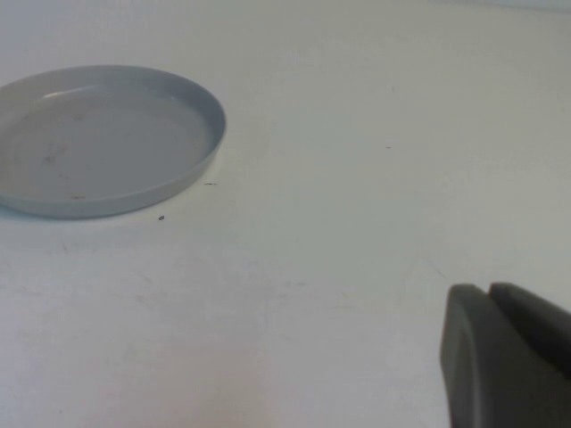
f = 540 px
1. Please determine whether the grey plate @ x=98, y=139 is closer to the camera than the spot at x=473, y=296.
no
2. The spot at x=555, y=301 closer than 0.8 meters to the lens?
yes
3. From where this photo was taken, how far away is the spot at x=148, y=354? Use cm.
~26.8 centimeters
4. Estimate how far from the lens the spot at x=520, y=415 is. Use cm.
~6.7 centimeters
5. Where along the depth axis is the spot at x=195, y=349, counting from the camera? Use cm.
~27.0 centimeters
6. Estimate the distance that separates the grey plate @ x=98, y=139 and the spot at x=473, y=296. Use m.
~0.354 meters
